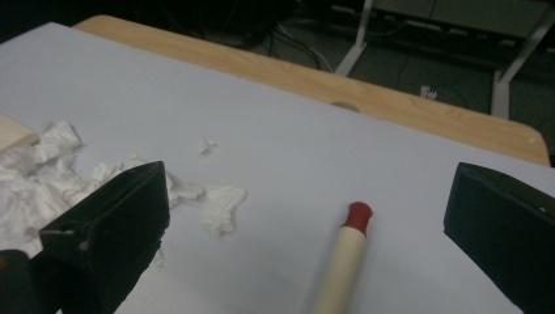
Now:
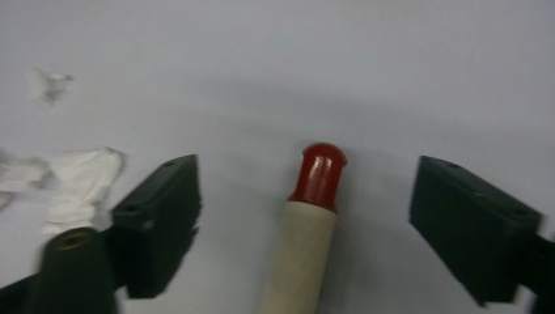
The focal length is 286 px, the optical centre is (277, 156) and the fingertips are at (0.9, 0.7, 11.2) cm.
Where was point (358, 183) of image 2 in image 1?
[376, 232]
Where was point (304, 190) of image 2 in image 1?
[350, 222]
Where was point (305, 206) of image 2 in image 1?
[351, 229]
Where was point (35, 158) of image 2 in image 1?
[195, 183]
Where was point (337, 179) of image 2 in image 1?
[366, 222]
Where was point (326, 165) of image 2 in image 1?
[362, 212]
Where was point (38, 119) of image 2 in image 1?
[198, 163]
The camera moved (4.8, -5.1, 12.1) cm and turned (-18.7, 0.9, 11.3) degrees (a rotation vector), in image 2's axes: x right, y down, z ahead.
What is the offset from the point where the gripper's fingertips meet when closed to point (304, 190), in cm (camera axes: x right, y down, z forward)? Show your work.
In image 1: (350, 222)
Lens distortion: small
Corrected for the turn = (350, 222) rotated by (18.7, -0.9, -11.3) degrees = (346, 113)
Shift in y = 113 - 190 = -77 px
Pixels from centre = 113 - 156 = -43 px
Depth = (focal length · move down - pixels from centre · move ahead) / shift = (286 · (-5.1) - (-43) · 12.1) / (-77) = (-1458.6 - (-520.3)) / (-77) = -938.3 / (-77) = 12.2 cm
Right of the camera = (x - centre x) · depth / focal length = (304 - 277) · 12.2 / 286 = 1.2 cm
Down from the camera = (y - centre y) · depth / focal length = (190 - 156) · 12.2 / 286 = 1.5 cm
From the fingertips = (right, down, depth) - fingertips = (1.2, 1.5, 12.2) - (0.9, 0.7, 11.2) = (0.3, 0.8, 1.0) cm
If I closed now, would that point be between the fingertips? maybe
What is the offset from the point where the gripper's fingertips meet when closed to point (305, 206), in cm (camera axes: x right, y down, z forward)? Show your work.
In image 1: (351, 229)
Lens distortion: small
Corrected for the turn = (351, 229) rotated by (18.7, -0.9, -11.3) degrees = (348, 120)
Shift in y = 120 - 206 = -86 px
Pixels from centre = 120 - 156 = -36 px
Depth = (focal length · move down - pixels from centre · move ahead) / shift = (286 · (-5.1) - (-36) · 12.1) / (-86) = (-1458.6 - (-435.6)) / (-86) = -1023 / (-86) = 11.9 cm
Right of the camera = (x - centre x) · depth / focal length = (305 - 277) · 11.9 / 286 = 1.2 cm
Down from the camera = (y - centre y) · depth / focal length = (206 - 156) · 11.9 / 286 = 2.1 cm
From the fingertips = (right, down, depth) - fingertips = (1.2, 2.1, 11.9) - (0.9, 0.7, 11.2) = (0.3, 1.4, 0.7) cm
If I closed now, would that point be between the fingertips? maybe
